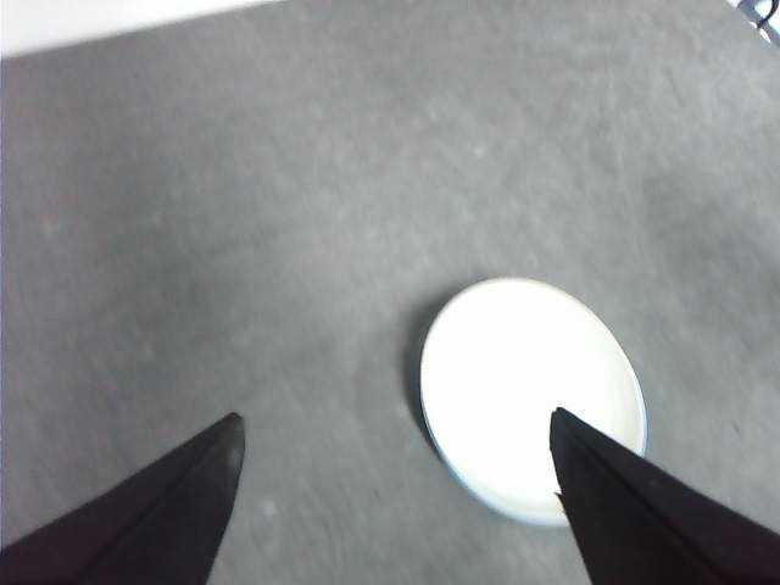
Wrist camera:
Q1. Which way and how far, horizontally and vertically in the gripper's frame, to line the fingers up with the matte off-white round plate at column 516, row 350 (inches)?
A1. 4.1 in to the right, then 6.0 in down.

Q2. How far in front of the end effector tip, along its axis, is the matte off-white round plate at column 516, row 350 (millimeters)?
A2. 347 mm.

